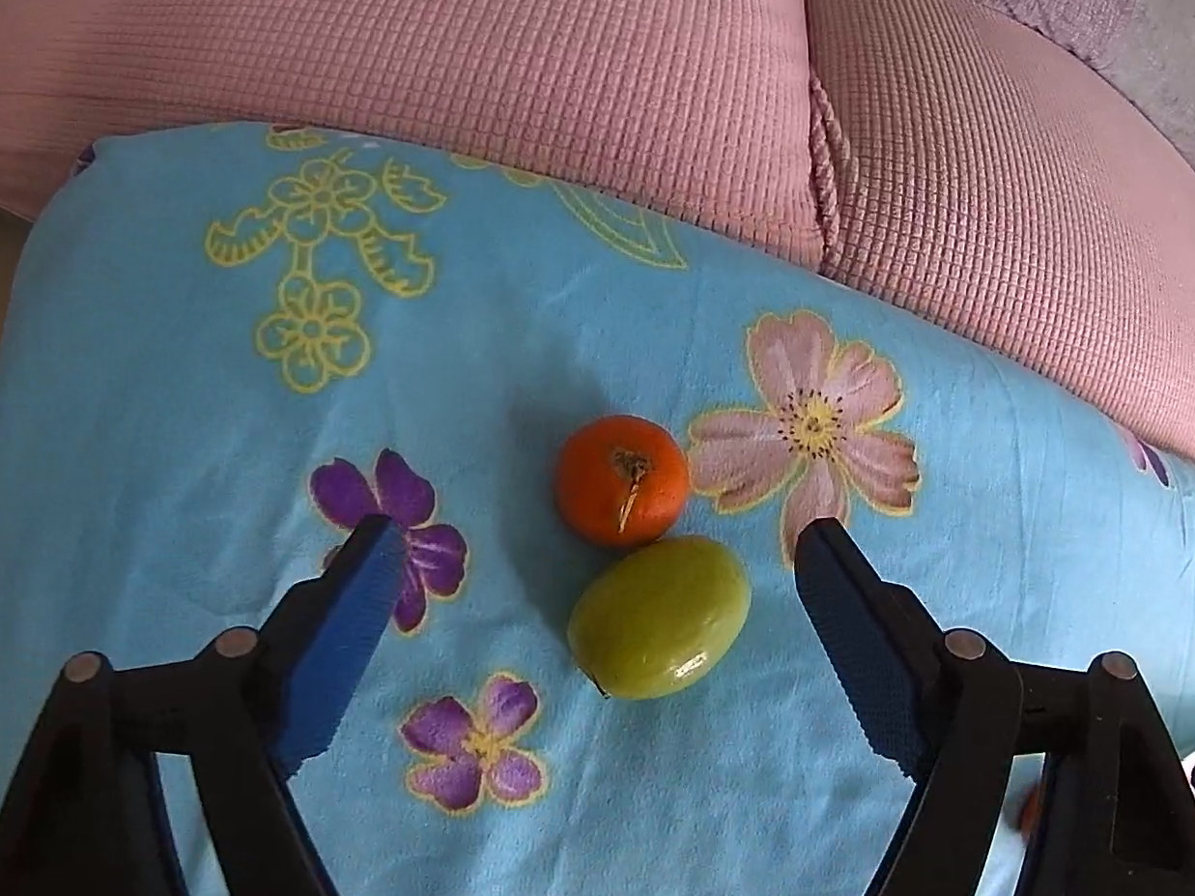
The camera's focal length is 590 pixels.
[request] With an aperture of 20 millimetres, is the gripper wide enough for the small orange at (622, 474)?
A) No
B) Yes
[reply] A) No
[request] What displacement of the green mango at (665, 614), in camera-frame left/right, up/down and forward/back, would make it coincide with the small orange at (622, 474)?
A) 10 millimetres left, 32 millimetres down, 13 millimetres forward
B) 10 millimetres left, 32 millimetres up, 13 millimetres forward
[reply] B) 10 millimetres left, 32 millimetres up, 13 millimetres forward
